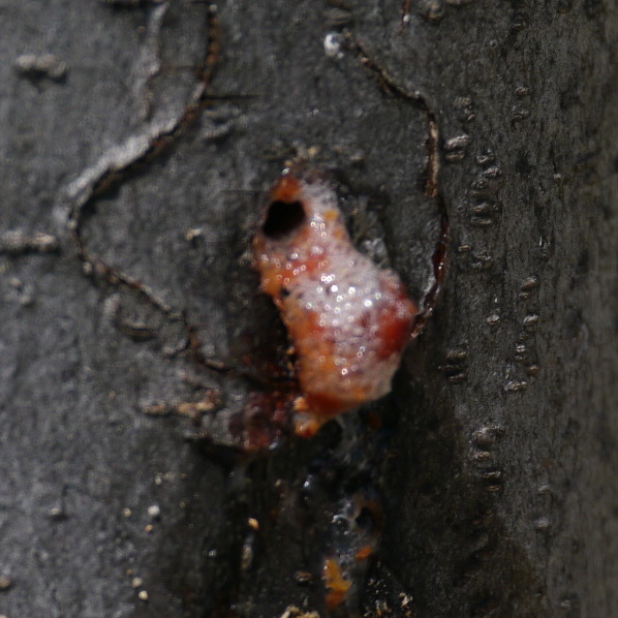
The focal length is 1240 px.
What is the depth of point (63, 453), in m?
0.142
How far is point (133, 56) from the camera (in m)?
0.134
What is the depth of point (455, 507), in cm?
16.6
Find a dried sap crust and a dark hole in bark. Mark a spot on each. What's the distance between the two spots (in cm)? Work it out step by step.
Dried sap crust: pixel (331, 298), depth ≈ 15.1 cm
Dark hole in bark: pixel (283, 218), depth ≈ 15.0 cm
Gap in the image plane ≈ 1.1 cm
Depth gap = 15.1 − 15.0 = 0.1 cm
Straight-line distance = √(gap in the image plane² + depth gap²) = √(1.1² + 0.1²) = 1.1 cm
